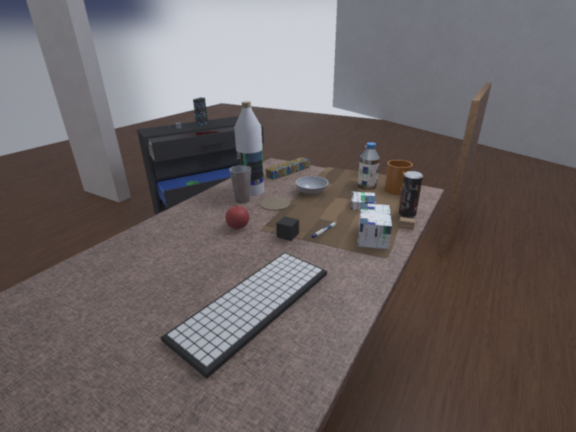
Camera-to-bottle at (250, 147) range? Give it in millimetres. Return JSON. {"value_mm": 1151}
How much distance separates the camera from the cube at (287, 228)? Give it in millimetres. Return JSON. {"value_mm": 944}
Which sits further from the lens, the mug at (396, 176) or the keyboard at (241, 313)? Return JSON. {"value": "mug"}
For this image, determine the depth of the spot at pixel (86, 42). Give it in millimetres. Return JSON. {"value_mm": 2377}
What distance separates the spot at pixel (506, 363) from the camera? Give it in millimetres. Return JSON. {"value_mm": 1436}
